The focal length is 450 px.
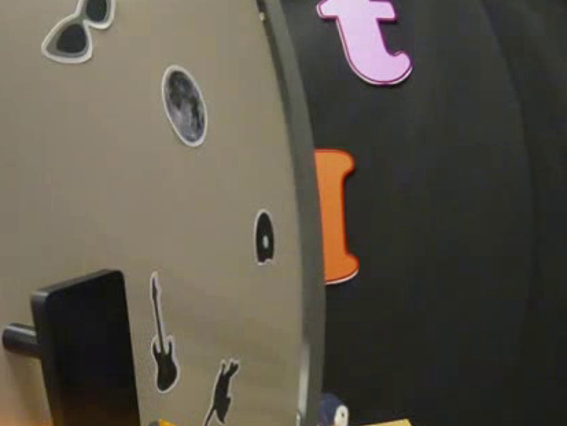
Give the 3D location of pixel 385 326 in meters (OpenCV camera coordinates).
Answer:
(0.252, 0.284, 1.007)

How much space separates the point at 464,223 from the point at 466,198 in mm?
62

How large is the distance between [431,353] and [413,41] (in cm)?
81.5

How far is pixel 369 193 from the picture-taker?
3.271ft

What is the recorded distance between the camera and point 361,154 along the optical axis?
0.993 meters

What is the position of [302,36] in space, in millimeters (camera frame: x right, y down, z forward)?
(77, -456, 977)

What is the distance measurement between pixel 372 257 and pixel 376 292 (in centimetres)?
8.8

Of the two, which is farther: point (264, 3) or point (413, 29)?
point (413, 29)

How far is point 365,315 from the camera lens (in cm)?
100.6

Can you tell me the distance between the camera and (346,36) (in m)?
0.981

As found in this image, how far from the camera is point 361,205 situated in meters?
0.997

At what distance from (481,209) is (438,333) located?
333mm

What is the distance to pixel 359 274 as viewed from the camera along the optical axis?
3.289 ft

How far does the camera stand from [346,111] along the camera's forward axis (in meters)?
0.988

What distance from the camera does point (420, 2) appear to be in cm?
99.1
